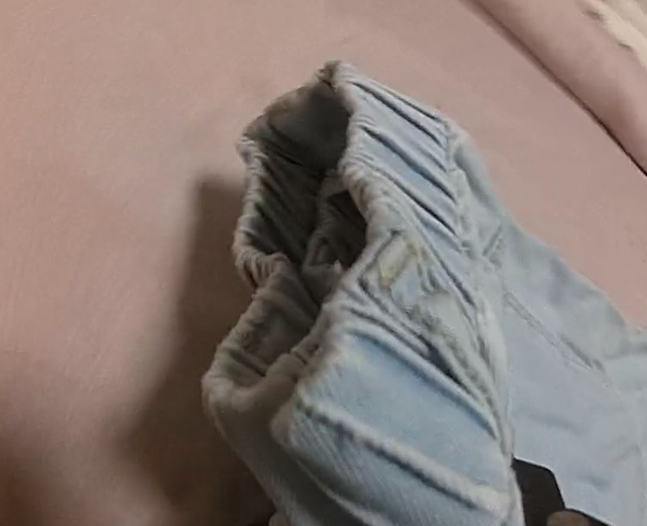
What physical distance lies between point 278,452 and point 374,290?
0.027 meters

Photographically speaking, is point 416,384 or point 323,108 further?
point 323,108

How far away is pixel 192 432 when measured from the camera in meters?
0.119

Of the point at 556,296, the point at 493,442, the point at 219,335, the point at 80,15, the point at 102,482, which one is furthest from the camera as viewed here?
the point at 556,296

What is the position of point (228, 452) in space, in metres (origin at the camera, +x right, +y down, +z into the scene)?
(-0.024, 0.044, 0.121)

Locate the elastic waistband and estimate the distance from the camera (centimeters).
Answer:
(365, 329), 7.0 centimeters

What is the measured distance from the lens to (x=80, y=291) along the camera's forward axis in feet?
0.401

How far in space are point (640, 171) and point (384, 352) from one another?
62.6cm

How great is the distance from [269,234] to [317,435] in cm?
5.9

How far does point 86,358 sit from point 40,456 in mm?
26

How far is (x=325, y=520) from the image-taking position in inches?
2.75

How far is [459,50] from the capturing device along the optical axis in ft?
1.267

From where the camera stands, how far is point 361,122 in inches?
4.04

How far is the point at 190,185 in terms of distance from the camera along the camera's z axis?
16.1cm

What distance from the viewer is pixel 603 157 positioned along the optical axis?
475mm

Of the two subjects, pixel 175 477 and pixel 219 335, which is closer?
pixel 175 477

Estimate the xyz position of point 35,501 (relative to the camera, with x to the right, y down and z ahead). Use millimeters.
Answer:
(-62, 46, 90)

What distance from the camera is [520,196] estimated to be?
296 mm
